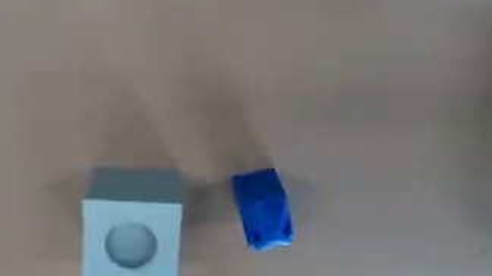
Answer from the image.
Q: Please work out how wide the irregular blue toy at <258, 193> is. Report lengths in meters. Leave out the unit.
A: 0.046
